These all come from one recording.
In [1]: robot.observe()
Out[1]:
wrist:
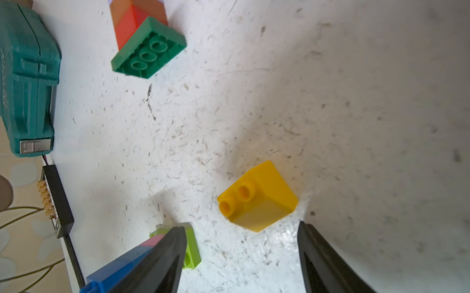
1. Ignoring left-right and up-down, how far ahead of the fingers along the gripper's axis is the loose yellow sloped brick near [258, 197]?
approx. 0.6 cm
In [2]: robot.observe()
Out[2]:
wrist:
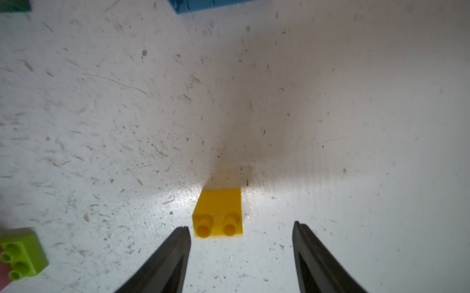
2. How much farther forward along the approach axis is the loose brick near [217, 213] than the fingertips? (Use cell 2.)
approx. 1.5 cm
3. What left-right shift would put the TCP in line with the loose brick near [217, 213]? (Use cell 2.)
left by 1.4 cm
